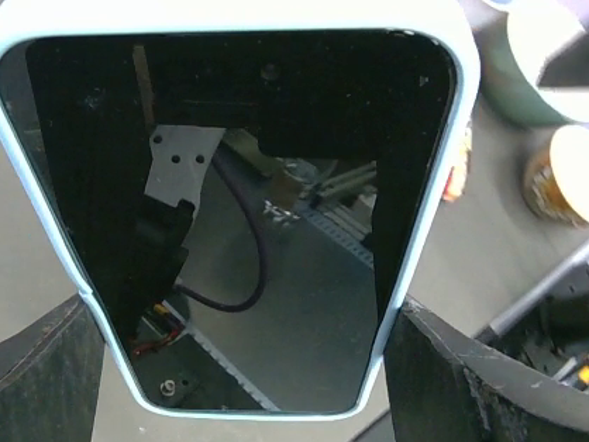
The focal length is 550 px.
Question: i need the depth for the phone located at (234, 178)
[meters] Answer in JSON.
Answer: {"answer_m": 0.104}

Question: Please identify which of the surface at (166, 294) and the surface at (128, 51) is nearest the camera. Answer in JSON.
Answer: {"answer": "surface at (128, 51)"}

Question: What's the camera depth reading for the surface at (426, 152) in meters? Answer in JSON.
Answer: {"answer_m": 0.090}

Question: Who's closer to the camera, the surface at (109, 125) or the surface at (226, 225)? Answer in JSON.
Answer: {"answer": "surface at (109, 125)"}

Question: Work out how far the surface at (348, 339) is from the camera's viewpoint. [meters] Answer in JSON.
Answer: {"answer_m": 0.139}

